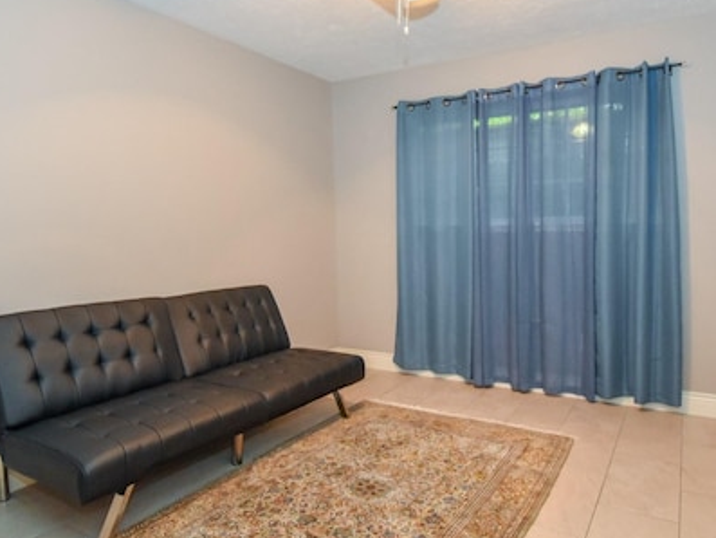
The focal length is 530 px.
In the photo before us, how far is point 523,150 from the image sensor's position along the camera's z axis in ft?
12.3

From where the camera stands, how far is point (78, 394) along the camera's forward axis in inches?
96.9

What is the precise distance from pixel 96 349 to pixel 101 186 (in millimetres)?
891

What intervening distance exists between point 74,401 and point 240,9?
2.31 metres

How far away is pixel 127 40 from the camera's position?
9.64ft

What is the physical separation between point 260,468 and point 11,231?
5.46 feet

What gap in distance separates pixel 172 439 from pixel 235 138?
7.22 feet

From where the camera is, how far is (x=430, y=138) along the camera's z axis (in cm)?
417

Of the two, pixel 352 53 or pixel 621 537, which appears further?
pixel 352 53

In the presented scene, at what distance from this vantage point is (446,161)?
4.12 m

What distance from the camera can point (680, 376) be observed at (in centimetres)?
340

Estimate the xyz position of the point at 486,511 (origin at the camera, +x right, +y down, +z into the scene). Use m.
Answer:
(0.54, 1.02, 2.28)

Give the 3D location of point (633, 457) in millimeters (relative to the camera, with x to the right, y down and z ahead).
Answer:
(1439, 976, 2816)

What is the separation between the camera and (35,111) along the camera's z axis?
255 centimetres

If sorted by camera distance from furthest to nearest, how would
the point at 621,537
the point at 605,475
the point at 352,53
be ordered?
1. the point at 352,53
2. the point at 605,475
3. the point at 621,537

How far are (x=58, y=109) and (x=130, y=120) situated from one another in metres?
0.41

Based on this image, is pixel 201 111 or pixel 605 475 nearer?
pixel 605 475

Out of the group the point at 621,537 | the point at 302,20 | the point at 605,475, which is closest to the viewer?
the point at 621,537

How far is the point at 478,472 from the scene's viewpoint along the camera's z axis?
2637 millimetres

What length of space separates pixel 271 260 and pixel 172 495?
1948 millimetres

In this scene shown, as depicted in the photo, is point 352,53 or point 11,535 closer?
point 11,535

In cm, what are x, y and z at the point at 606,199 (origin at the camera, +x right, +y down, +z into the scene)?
(165, -47, 350)

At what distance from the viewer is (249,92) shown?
3.78m
